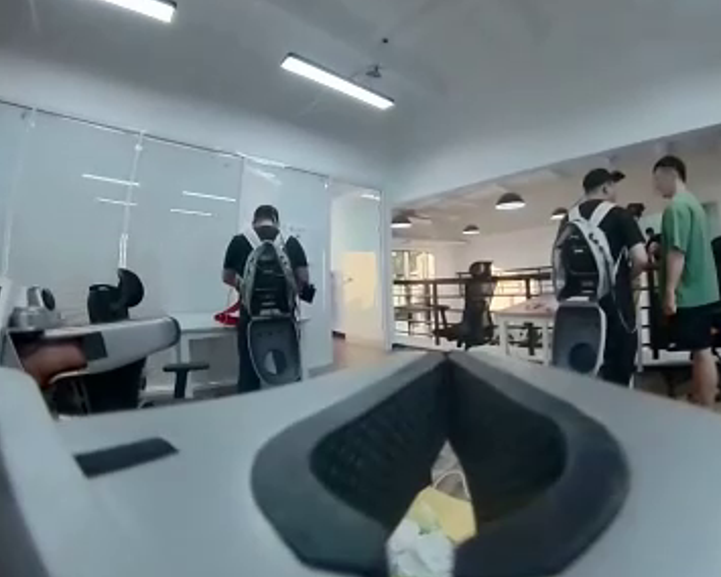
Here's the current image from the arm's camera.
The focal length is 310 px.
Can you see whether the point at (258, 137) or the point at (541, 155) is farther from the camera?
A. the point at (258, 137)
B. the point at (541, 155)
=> A
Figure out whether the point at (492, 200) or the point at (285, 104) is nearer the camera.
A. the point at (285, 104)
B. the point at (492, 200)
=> A
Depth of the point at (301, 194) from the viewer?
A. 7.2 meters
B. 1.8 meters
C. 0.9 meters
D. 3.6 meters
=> D
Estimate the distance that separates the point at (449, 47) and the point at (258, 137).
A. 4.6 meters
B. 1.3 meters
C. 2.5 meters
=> C
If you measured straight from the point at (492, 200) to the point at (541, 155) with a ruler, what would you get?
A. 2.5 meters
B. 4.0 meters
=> A
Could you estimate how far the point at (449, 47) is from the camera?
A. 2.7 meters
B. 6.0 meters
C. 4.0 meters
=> A
